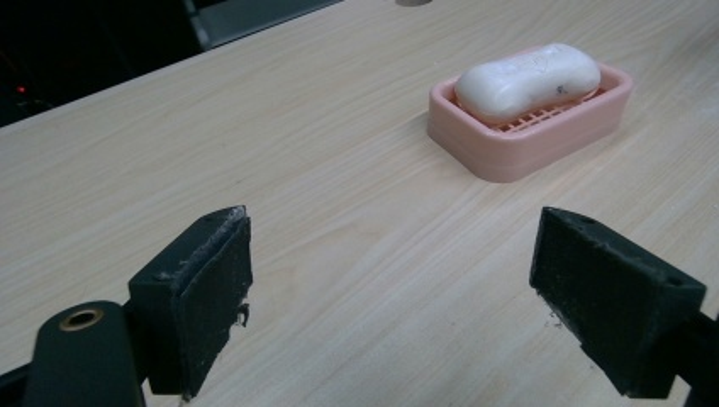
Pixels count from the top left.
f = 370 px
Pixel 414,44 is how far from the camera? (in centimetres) 38.8
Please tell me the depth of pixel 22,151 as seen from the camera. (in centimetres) 33.2
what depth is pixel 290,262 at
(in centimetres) 21.6
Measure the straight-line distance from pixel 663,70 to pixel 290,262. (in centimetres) 34.2
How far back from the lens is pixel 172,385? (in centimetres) 6.7
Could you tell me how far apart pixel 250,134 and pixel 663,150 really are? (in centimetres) 30.4
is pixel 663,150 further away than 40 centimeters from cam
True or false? False
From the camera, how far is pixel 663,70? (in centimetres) 30.7
